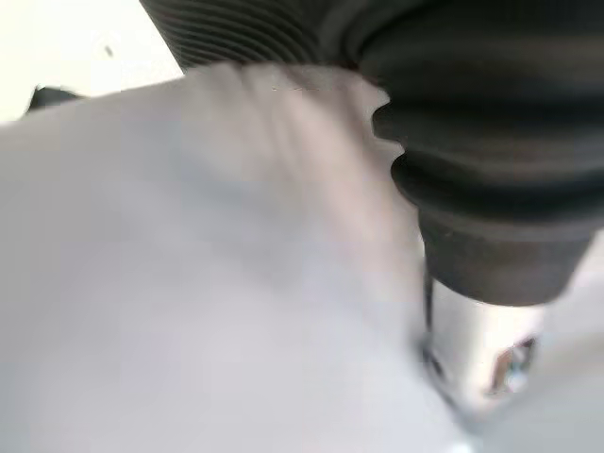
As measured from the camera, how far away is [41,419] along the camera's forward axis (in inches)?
5.13

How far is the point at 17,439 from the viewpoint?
0.420ft

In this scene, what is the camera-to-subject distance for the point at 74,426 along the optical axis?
0.14 meters

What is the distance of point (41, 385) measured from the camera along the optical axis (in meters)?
0.14

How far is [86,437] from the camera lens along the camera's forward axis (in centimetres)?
13.6

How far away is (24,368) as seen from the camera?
0.14 metres
